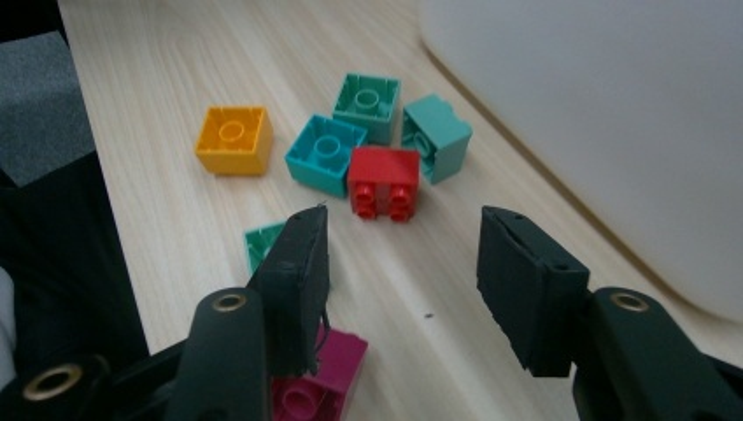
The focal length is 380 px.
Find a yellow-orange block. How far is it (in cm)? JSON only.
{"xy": [235, 139], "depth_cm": 19.6}
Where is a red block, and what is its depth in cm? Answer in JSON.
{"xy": [382, 171], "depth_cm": 17.1}
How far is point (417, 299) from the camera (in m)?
0.173
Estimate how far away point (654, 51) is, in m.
0.119
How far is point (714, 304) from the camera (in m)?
0.149
